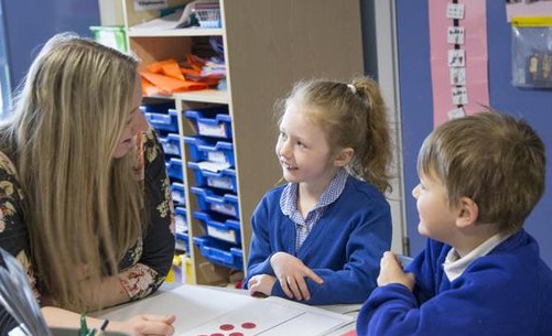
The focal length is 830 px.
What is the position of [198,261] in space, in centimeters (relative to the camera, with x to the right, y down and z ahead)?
(-31, 38, 332)

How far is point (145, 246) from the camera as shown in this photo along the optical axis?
163 cm

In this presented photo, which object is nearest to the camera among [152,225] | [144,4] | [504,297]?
[504,297]

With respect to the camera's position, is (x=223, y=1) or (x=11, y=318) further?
(x=223, y=1)

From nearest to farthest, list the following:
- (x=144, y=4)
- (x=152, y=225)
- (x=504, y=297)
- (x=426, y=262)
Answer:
(x=504, y=297)
(x=426, y=262)
(x=152, y=225)
(x=144, y=4)

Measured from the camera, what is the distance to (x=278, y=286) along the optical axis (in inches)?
60.5

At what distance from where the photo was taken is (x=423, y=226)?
1.22 m

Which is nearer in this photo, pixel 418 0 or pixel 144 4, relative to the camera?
pixel 418 0

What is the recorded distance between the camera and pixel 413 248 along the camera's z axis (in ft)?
9.99

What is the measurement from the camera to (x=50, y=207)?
54.4 inches

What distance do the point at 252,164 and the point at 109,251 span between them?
57.9 inches

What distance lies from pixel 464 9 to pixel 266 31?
0.68 metres

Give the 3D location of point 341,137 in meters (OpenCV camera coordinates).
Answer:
(0.14, -0.06, 1.73)

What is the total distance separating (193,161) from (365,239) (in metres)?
1.69

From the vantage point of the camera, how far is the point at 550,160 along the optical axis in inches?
101

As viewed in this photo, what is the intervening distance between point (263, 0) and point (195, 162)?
0.70 metres

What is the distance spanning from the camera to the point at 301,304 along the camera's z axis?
146 centimetres

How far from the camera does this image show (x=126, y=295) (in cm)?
153

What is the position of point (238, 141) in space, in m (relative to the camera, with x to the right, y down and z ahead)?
(-0.13, -0.09, 2.89)

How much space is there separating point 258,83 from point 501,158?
180 centimetres

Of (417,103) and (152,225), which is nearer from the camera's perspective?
(152,225)

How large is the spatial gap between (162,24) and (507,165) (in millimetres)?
2319

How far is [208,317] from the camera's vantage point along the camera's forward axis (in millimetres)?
1415
